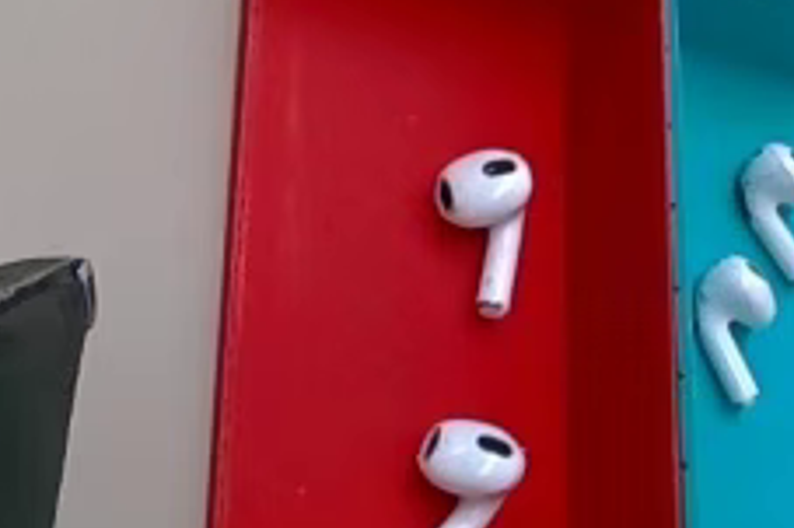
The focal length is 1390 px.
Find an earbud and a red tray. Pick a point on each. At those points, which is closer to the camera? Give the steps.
Earbud: pixel (466, 459), depth ≈ 23.7 cm
Red tray: pixel (442, 12), depth ≈ 27.8 cm
Depths: 23.7 < 27.8
Answer: earbud
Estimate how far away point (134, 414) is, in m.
0.222
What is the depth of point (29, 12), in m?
0.234
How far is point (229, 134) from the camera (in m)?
0.247
